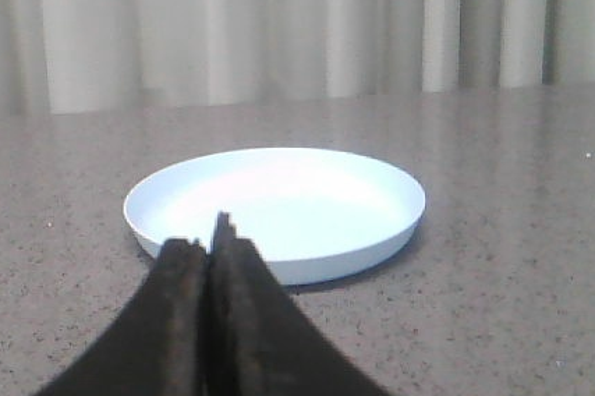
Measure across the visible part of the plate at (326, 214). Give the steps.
True span ≈ 17.5 cm
Opposite edges: (124, 216), (421, 216)
Span in the image = 421 − 124 = 297 px
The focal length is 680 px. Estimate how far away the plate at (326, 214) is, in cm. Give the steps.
Depth = focal length × true span / span in the image = 680 × 17.5 / 297 = 40.1 cm
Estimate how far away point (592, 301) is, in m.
0.322
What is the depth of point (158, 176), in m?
0.476
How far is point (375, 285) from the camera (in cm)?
35.2
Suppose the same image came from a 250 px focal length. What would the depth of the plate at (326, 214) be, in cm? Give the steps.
Depth = focal length × true span / span in the image = 250 × 17.5 / 297 = 14.7 cm
